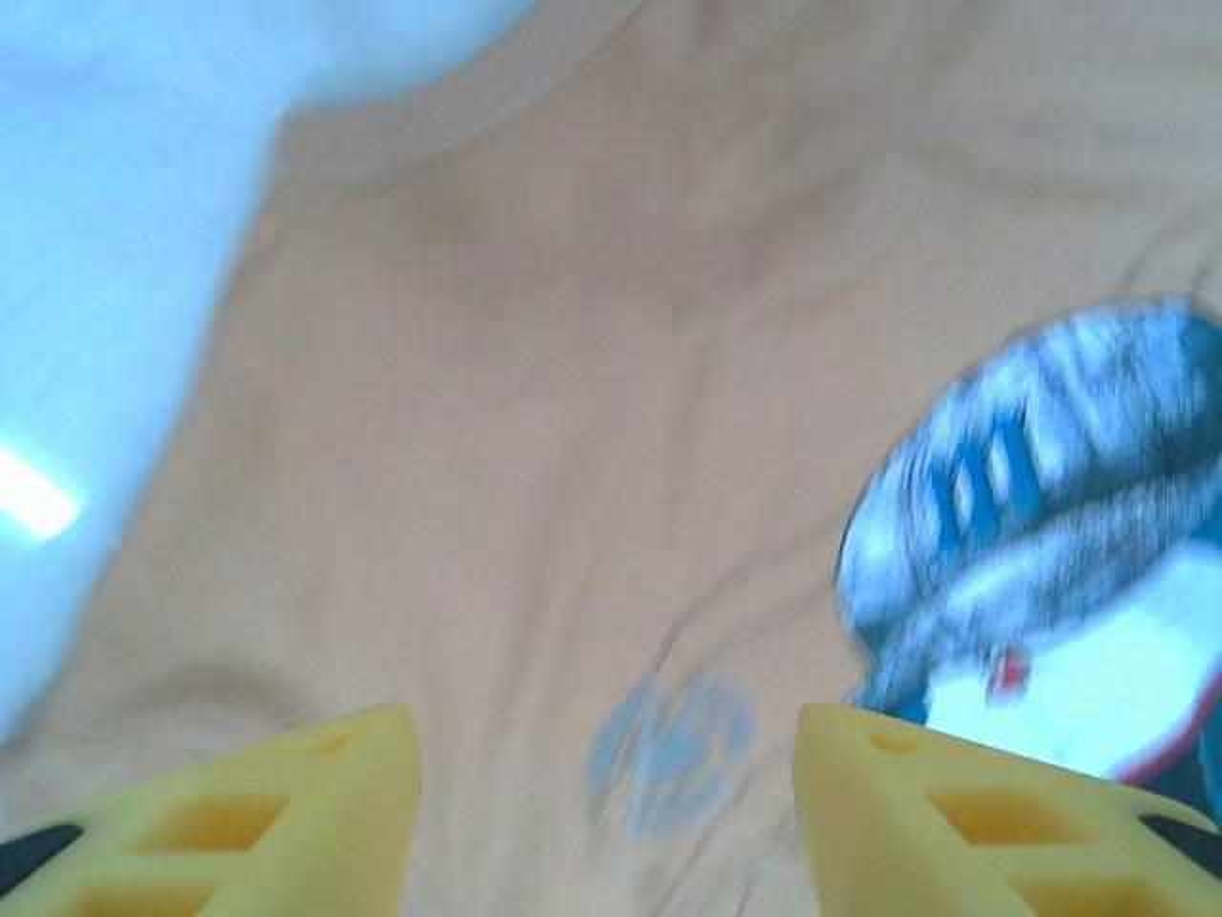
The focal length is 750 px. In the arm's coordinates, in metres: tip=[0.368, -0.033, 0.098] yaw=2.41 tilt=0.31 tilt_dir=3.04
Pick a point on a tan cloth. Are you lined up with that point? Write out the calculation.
Tan cloth: pixel (558, 386)
Spot straight below the gripper: (508, 518)
Offset right in the picture ≈ 0.012 m
Offset up in the picture ≈ 0.030 m
Picture right, in the arm's axes = (cos(yaw), sin(yaw)) = (cos(2.41), sin(2.41)) = (-0.744, 0.668)
Picture up, in the arm's axes = (-sin(yaw), cos(yaw)) = (-0.668, -0.744)
Move = offset right × picture right + offset up × picture up = 0.012 × (-0.744, 0.668) + 0.030 × (-0.668, -0.744) = (-0.029, -0.014) m
Target = tip + move = (0.368, -0.033) + (-0.029, -0.014) = (0.339, -0.047) m
Length of the move = √((-0.029)² + (-0.014)²) = 0.032 m
Lined up (within 0.02 m)? 0.032 ≥ 0.02, so no
